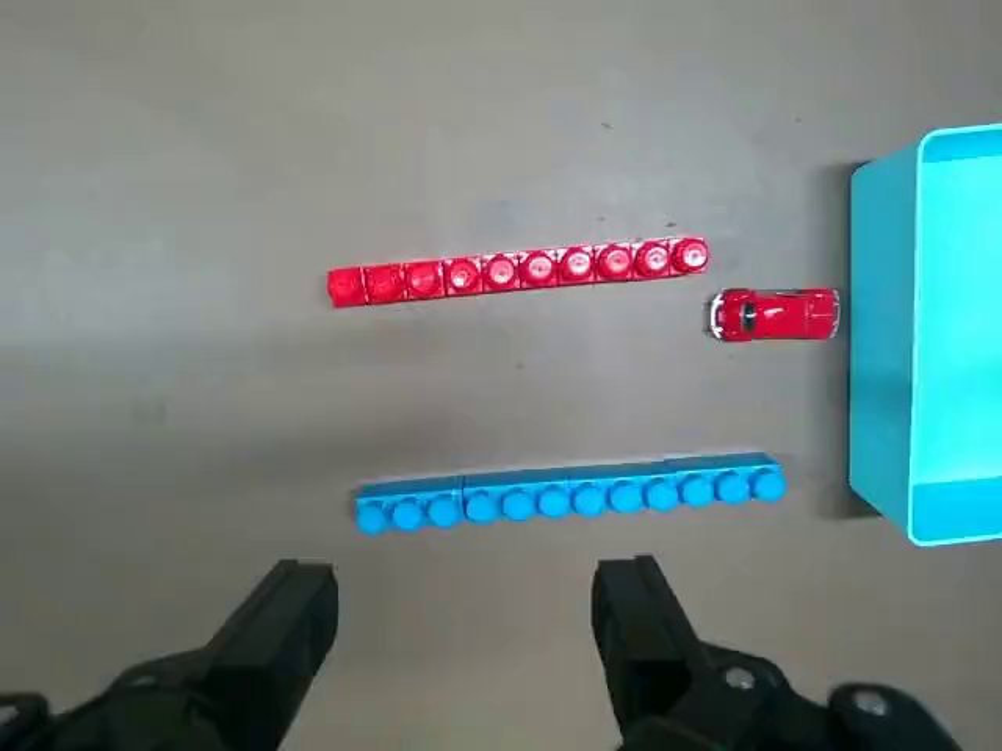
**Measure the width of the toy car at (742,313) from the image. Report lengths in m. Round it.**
0.04 metres

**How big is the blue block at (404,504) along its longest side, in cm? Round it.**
9 centimetres, roughly.

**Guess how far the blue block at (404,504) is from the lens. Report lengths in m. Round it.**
The depth is 0.52 metres.

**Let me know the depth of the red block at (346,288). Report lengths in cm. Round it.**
Depth: 49 centimetres.

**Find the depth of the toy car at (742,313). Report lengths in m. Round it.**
That's 0.52 metres.

